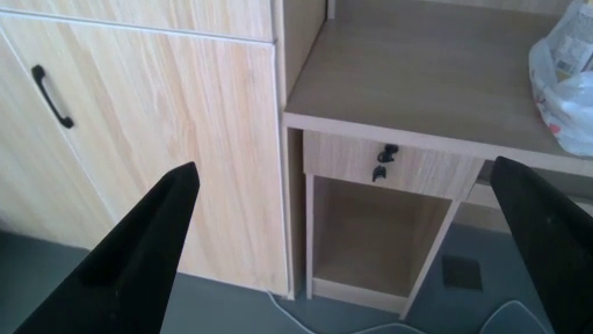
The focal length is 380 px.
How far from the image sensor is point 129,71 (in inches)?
23.78

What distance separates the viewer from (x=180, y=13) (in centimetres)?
52.1

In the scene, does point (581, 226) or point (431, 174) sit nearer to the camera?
point (581, 226)

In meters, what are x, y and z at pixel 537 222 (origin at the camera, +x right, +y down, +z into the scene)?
(0.066, 0.015, 0.101)

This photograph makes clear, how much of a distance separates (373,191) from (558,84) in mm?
694

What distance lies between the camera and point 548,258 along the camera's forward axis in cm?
9.5

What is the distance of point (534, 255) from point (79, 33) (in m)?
0.651

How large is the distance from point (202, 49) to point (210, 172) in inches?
9.99

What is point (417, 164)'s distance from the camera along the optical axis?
623 millimetres

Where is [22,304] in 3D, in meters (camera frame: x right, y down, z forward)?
(-0.782, 0.393, 1.075)

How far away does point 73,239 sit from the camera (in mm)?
1065

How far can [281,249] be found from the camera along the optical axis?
0.867 meters

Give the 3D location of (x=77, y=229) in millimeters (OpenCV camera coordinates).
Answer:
(-584, 167, 1013)

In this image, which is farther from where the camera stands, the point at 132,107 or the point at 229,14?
the point at 132,107

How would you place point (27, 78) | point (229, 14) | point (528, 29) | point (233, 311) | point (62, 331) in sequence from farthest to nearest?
point (233, 311) → point (528, 29) → point (27, 78) → point (229, 14) → point (62, 331)

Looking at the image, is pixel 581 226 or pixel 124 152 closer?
pixel 581 226

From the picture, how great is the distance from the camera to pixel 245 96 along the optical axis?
59.2 centimetres

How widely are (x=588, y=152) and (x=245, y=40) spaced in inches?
19.95

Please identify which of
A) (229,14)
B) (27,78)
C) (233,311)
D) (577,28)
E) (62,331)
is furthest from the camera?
(233,311)

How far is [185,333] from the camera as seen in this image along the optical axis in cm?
101.9

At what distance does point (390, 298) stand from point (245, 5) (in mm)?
809

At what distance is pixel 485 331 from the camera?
1.005 m

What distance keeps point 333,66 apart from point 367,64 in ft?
0.201
